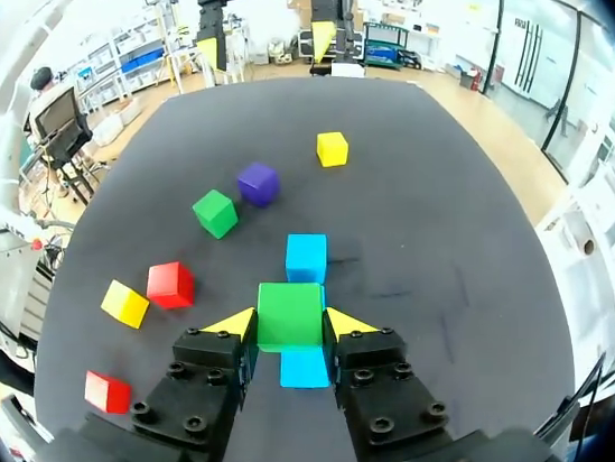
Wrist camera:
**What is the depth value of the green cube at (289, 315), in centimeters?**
10.1 cm.

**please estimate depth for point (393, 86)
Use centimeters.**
46.7 cm.

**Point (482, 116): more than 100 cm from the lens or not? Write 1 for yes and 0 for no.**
1

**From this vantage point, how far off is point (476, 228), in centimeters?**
22.6 cm.

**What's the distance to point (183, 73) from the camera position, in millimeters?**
2966 mm.

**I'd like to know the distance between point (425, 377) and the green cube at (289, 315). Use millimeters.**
135 mm.

